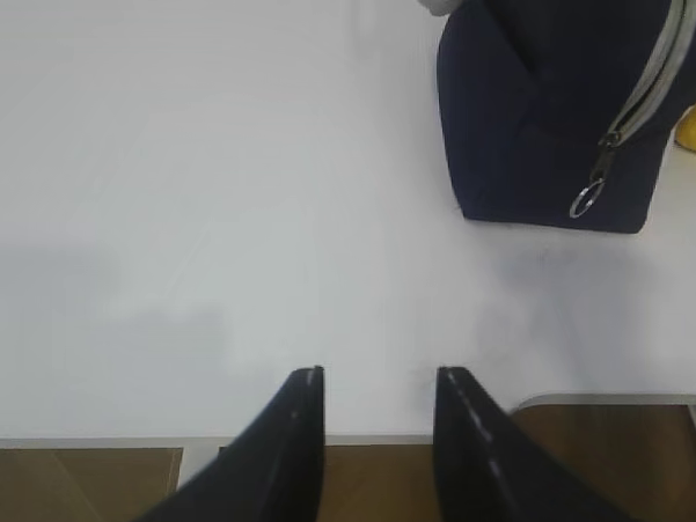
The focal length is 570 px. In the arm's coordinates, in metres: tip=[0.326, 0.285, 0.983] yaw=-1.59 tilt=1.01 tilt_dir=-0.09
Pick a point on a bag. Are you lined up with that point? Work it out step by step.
Bag: pixel (544, 103)
Going straight down, the gripper lands: below the image
Error right in the image ~ 0.097 m
Error up in the image ~ 0.209 m
Image right, in the arm's axes = (cos(yaw), sin(yaw)) = (cos(-1.59), sin(-1.59)) = (-0.019, -1.000)
Image up, in the arm's axes = (-sin(yaw), cos(yaw)) = (1.000, -0.019)
Move = error right * image right + error up * image up = 0.097 * (-0.019, -1.000) + 0.209 * (1.000, -0.019) = (0.207, -0.101) m
Goal = tip + move = (0.326, 0.285) + (0.207, -0.101) = (0.533, 0.184) m
Length of the move = sqrt(0.207**2 + (-0.101)**2) = 0.230 m
Lined up (within 0.02 m)? 0.230 >= 0.02, so no
